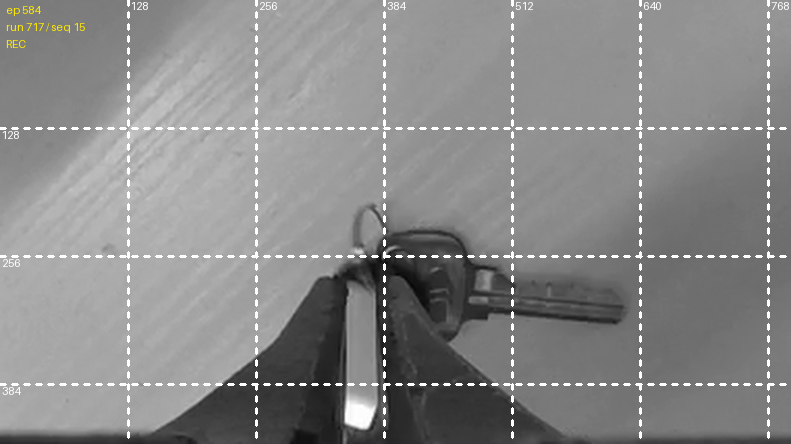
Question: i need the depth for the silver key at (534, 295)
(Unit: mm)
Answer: About 168 mm.

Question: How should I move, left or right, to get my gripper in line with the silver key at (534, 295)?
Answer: Right.

